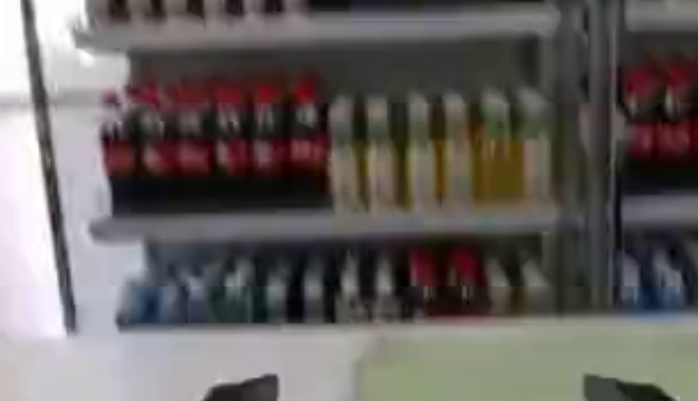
Q: Is distance camera to pixel (545,237) smaller than 2 m? True or false?
A: True.
Q: Is distance camera to pixel (573,140) smaller than 0.7 m? True or false?
A: False.
Q: Is distance camera to pixel (573,101) smaller than 0.7 m? True or false?
A: False.
Q: Is distance camera to pixel (678,104) smaller than 0.6 m? True or false?
A: False.
